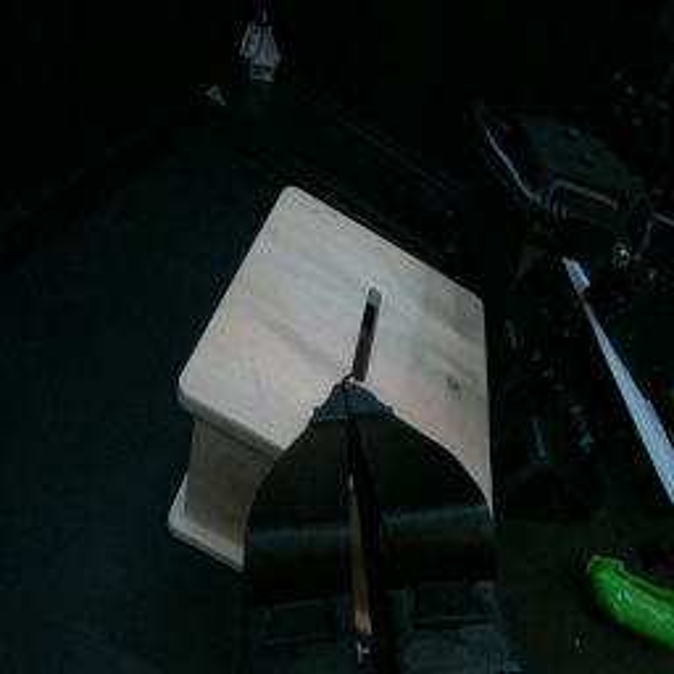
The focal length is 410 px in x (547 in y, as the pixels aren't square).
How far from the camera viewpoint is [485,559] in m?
0.07

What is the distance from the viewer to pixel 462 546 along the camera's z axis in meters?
0.07
